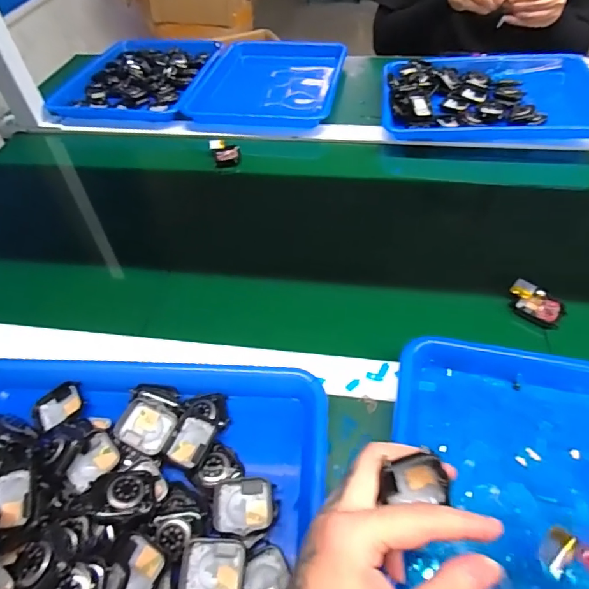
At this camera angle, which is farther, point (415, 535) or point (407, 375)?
point (407, 375)

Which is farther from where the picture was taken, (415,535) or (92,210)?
(92,210)

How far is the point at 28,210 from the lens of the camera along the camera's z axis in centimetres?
79.0

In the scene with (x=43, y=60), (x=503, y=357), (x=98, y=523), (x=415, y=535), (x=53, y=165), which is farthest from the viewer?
(x=43, y=60)

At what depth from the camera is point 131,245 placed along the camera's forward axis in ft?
3.331

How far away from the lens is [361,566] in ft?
0.698

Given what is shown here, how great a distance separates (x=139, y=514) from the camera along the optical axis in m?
0.324

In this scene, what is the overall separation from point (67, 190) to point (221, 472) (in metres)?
0.704

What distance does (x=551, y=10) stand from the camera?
2.431ft

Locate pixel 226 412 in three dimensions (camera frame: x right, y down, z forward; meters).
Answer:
(-0.060, 0.103, 0.398)

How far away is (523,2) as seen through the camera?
0.741 m

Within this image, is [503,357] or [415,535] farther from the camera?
[503,357]

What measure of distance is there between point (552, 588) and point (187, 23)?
1.961m

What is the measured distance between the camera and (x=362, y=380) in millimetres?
421

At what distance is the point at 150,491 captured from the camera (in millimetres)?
340

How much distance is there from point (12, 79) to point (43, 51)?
91.3cm

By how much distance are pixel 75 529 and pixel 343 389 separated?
0.231 meters

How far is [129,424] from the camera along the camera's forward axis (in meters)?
0.373

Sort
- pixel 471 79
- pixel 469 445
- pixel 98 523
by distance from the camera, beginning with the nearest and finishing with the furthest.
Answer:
pixel 98 523 < pixel 469 445 < pixel 471 79

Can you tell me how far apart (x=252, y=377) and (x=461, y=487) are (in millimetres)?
192

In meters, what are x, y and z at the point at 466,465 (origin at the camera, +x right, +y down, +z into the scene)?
(0.137, 0.135, 0.361)

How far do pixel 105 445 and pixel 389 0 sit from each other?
97.6cm

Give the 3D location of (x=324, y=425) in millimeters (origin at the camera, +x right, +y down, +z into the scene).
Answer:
(24, 106, 368)
